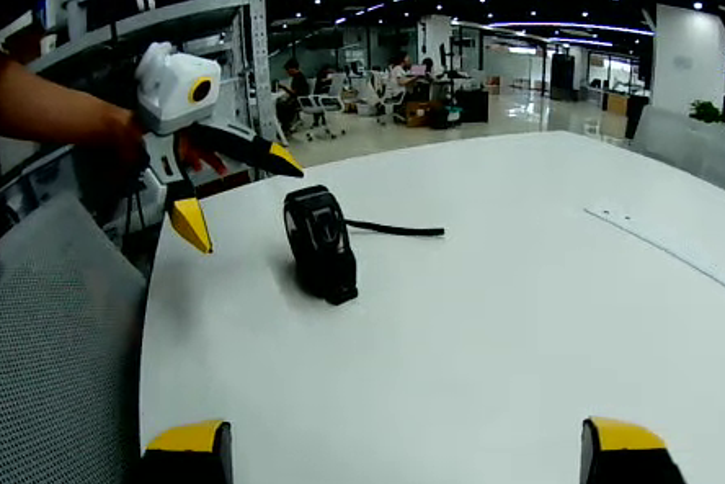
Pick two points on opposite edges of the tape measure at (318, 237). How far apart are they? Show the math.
Real size ≈ 10.8 cm
Endpoints: (307, 187), (333, 303)
Size in pixels = √((333 - 307)² + (303 - 187)²) = 119 px
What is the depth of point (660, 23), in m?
3.38
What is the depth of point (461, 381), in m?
0.23
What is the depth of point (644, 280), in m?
0.32
